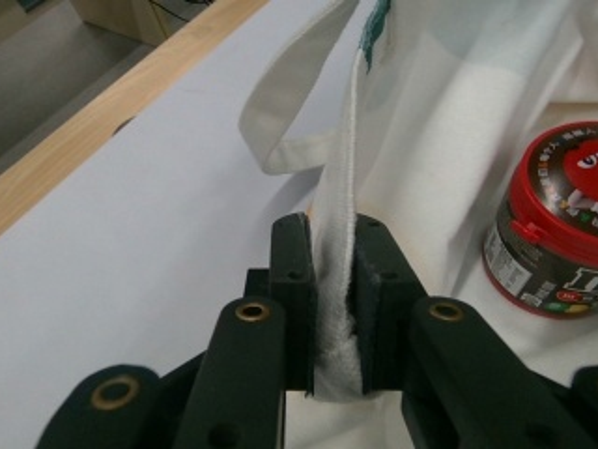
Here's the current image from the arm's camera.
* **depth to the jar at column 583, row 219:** 154 millimeters.
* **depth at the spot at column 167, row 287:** 249 millimeters.
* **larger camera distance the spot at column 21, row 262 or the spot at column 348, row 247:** The spot at column 21, row 262.
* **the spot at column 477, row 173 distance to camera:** 191 millimeters.
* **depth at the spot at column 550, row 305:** 194 millimeters.
